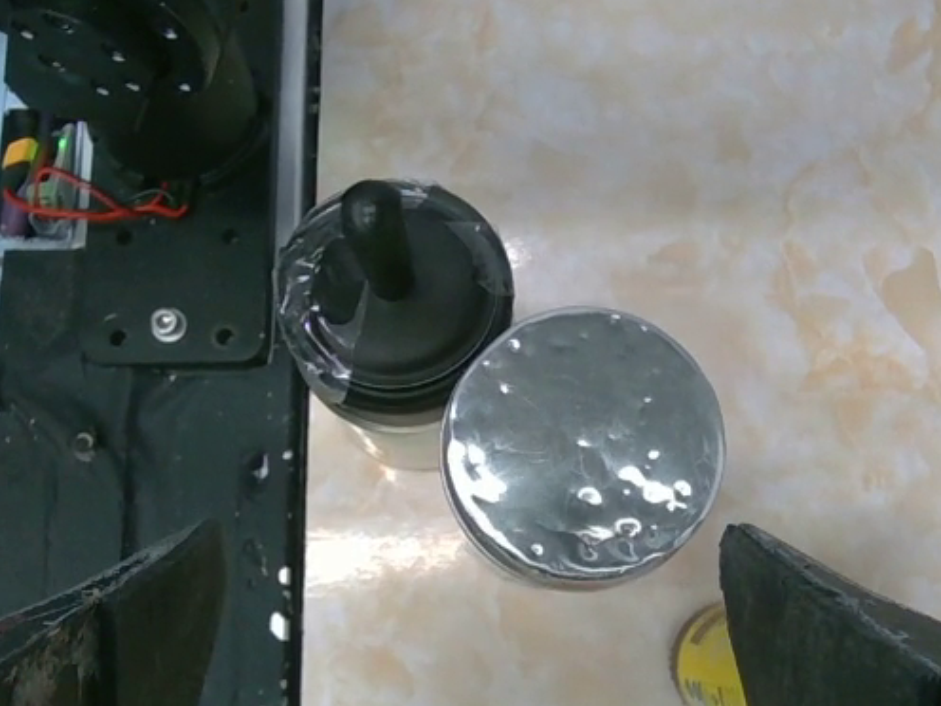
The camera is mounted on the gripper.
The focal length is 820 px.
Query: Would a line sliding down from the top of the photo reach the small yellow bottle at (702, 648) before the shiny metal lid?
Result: no
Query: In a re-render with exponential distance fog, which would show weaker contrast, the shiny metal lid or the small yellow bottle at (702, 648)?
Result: the small yellow bottle
